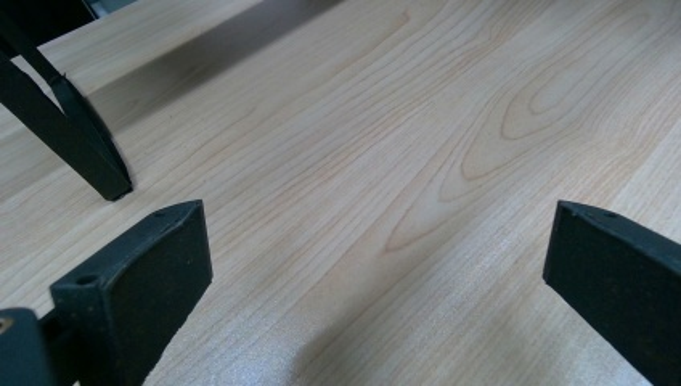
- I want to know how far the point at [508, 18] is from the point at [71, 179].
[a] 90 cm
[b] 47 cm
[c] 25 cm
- [c] 25 cm
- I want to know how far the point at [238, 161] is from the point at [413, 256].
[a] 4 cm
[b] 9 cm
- [b] 9 cm
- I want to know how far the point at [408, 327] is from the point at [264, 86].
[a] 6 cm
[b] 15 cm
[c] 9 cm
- [b] 15 cm
